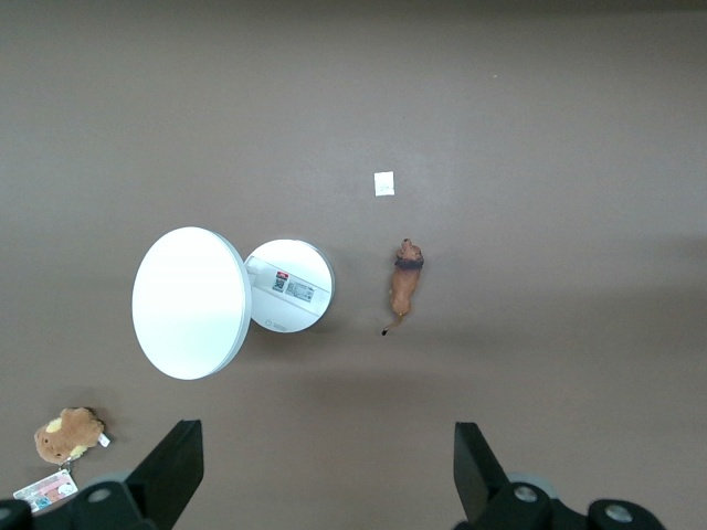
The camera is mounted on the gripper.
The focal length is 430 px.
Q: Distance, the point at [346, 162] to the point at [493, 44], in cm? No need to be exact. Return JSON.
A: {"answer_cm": 24}
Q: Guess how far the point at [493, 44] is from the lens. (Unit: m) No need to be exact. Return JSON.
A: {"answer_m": 0.53}
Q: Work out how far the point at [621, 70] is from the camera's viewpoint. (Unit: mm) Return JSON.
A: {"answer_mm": 529}
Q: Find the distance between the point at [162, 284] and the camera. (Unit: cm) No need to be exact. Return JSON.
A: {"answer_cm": 33}
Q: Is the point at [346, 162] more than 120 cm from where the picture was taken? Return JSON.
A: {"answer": false}
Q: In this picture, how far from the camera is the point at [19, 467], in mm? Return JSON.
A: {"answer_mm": 594}
